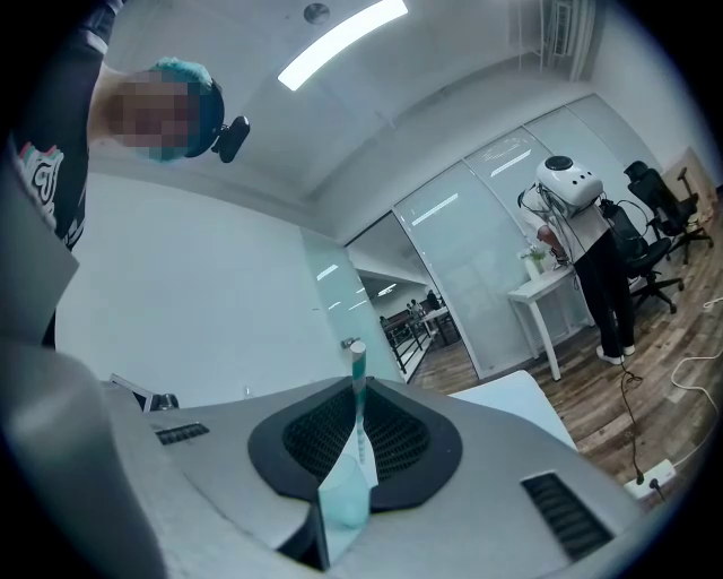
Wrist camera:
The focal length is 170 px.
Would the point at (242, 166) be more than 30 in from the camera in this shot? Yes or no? yes
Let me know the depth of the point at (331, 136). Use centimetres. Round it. Roughly 183 cm from the viewpoint.
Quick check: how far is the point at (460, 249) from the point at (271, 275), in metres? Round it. About 1.90 m apart.
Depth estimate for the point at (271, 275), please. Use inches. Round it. The camera is 52 in from the point at (271, 275).
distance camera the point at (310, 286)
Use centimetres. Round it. The point at (310, 286) sits about 161 cm away.
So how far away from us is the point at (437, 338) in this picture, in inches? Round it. I'd say 177 in.
